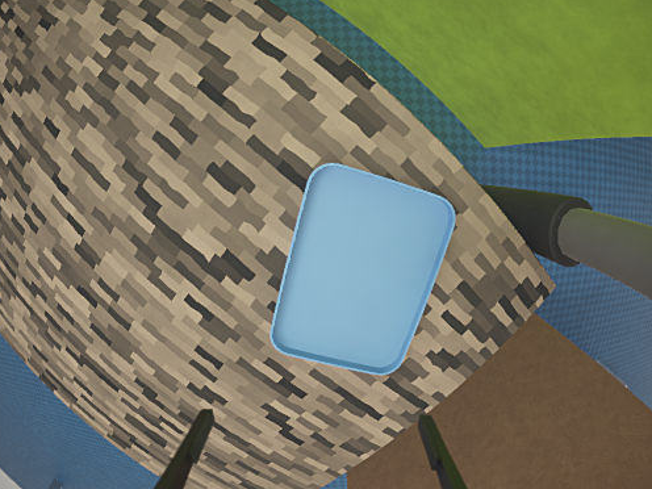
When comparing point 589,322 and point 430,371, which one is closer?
point 430,371

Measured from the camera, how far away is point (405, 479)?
0.630 metres

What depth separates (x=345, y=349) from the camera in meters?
0.363

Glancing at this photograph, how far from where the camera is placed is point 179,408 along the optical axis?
0.391 metres

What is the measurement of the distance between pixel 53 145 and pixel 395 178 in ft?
1.459

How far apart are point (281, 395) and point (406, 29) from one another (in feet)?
2.929

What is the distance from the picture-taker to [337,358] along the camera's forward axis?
1.199ft

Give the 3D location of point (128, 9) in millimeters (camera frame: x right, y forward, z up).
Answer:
(-249, 277, 300)

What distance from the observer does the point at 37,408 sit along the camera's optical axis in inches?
51.12

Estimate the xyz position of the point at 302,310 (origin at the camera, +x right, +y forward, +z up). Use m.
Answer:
(-0.026, 0.353, -0.074)

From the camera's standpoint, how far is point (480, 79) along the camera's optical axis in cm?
67.3

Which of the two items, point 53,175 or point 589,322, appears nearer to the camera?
point 53,175

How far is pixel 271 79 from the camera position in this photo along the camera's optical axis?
303 millimetres

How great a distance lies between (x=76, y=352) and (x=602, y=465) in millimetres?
870

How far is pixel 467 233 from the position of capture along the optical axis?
33.6 cm

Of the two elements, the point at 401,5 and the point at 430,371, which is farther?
the point at 401,5

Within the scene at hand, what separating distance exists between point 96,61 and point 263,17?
0.221m
